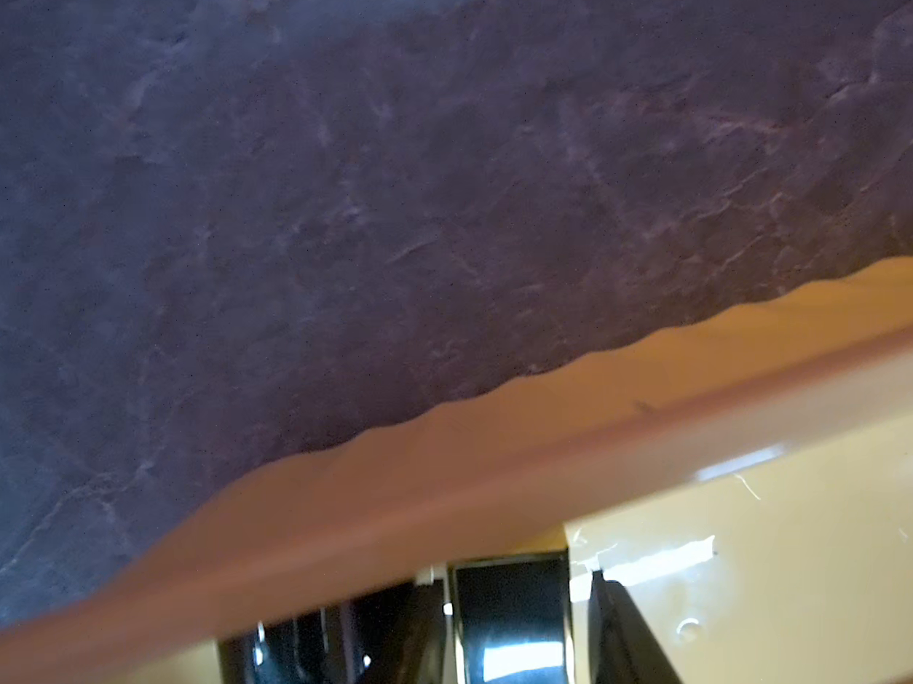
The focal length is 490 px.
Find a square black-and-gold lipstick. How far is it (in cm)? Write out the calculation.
Location: (512, 645)
Edges: (452, 656), (575, 648)
Size in the image = √((575 - 452)² + (656 - 648)²) = 123 px
Actual size ≈ 2.3 cm
Distance from the camera = focal length · actual size / size in the image = 490 · 2.3 / 123 = 9.2 cm
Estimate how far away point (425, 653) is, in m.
0.078
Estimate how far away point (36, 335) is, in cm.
10.1
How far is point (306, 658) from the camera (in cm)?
9.7
